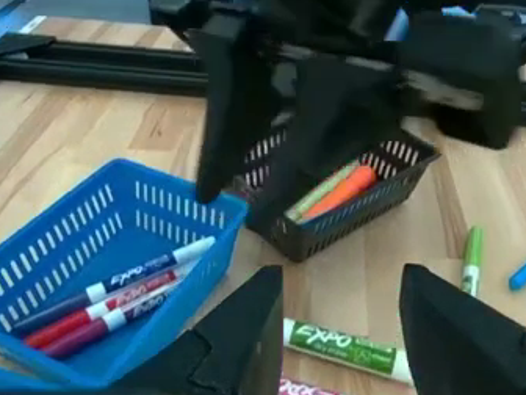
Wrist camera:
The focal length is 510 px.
Which side of the blue basket at pixel [130, 213] would you tap to send it away from the middle of the picture, right or left?

Right

In the camera view, is neither 'the gripper is right of the green marker at pixel [475, 242]' nor 'the green marker at pixel [475, 242] is left of the gripper' false?

No

If a plan requires the green marker at pixel [475, 242] to be right of the gripper in the camera view, is that requirement met?

Yes

